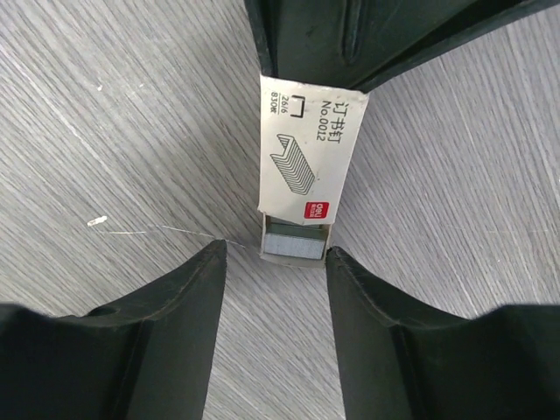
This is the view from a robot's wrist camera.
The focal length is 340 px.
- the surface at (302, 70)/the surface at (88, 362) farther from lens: the surface at (302, 70)
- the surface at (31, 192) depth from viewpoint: 13.6 cm
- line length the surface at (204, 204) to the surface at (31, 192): 6.8 cm
